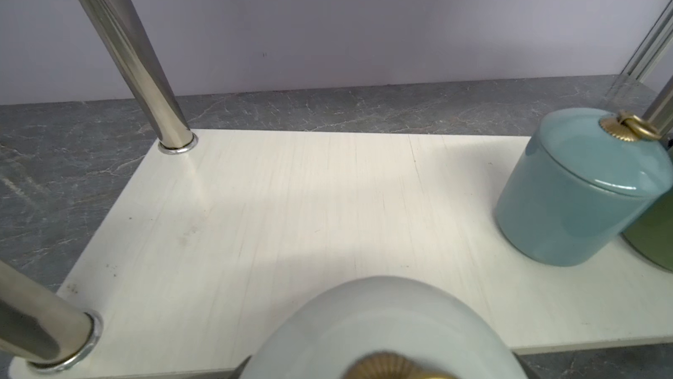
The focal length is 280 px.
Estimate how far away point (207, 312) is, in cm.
16.4
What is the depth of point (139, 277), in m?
0.173
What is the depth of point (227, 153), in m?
0.249
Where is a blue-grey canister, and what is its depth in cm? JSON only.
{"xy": [594, 169], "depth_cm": 15.2}
